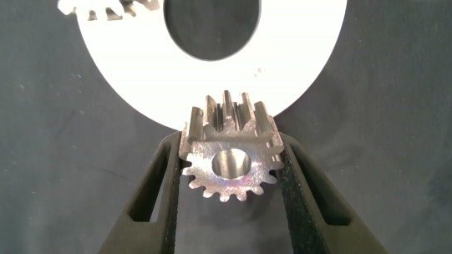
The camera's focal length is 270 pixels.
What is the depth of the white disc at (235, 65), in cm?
15.2
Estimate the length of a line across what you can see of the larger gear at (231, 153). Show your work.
Physical size ≈ 4.4 cm
Endpoints: (210, 96), (246, 194)
Size in pixels = √((246 − 210)² + (194 − 96)²) = 104 px
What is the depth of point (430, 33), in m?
0.153
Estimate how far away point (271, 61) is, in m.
0.151
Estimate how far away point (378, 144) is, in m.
0.183
